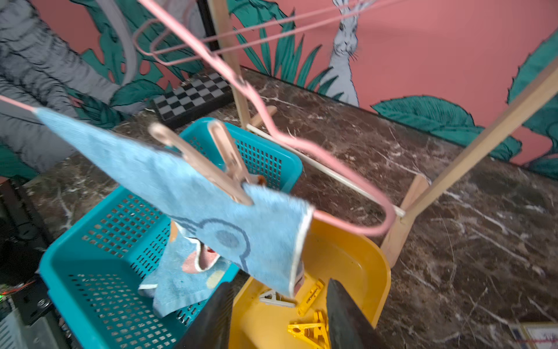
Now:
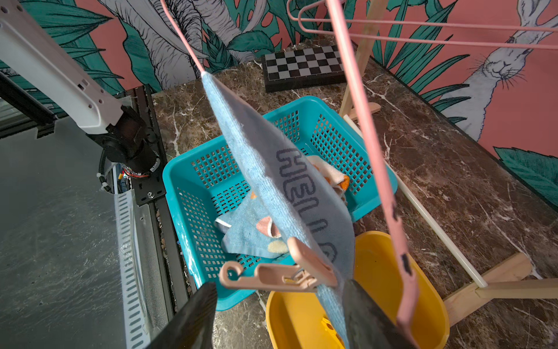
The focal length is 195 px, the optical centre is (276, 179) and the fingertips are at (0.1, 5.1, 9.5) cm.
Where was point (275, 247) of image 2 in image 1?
[215, 281]
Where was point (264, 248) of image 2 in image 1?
[204, 289]
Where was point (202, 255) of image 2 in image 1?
[128, 335]
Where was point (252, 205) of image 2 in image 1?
[173, 249]
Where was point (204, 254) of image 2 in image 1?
[133, 333]
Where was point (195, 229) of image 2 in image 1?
[116, 311]
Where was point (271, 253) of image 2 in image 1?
[212, 289]
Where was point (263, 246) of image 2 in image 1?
[202, 287]
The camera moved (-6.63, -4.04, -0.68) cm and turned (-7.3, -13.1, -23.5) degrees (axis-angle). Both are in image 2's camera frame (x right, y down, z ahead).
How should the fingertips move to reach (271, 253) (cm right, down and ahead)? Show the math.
Match in image 1: (212, 289)
Lens distortion: small, but non-square pixels can throw off triangulation
Estimated depth ≈ 35.0 cm
Right of the camera ≈ -1.0 cm
Down from the camera ≈ 12.4 cm
From the fingertips = (right, down, depth) − fingertips = (-1.0, 12.4, 35.0) − (0.1, 5.1, 9.5) = (-1.1, 7.3, 25.5) cm
If I closed now, would that point be between the fingertips? no
